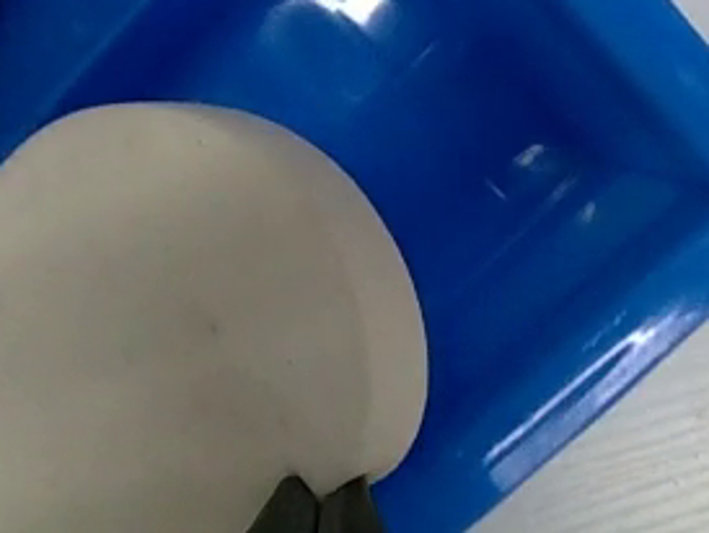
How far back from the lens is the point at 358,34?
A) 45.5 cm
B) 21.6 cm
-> B
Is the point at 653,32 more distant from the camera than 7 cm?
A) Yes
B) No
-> A
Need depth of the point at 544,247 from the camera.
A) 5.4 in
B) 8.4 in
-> B
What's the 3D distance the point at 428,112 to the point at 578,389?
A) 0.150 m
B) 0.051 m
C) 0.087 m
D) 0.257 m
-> C
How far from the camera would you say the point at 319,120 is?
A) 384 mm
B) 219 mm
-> B
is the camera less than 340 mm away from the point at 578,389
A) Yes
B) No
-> A
